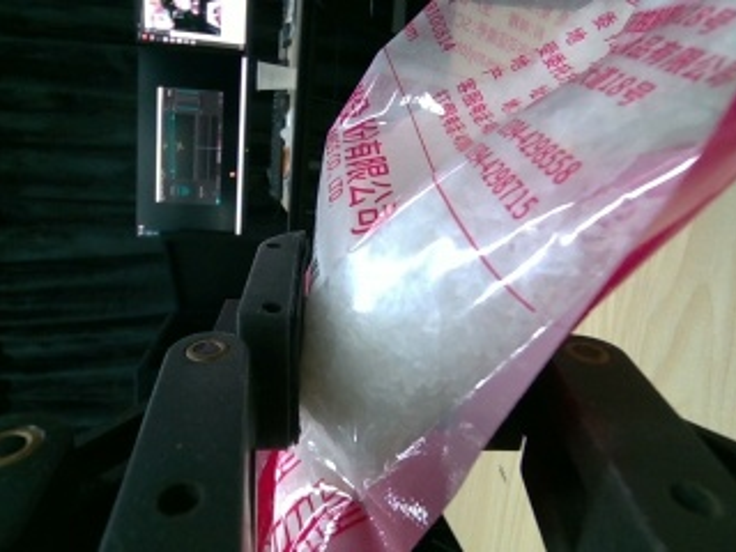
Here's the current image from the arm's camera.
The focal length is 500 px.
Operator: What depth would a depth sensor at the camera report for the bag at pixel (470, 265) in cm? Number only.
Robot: 7
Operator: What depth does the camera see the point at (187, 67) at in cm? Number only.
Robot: 161
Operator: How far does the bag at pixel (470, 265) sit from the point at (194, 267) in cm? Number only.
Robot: 187
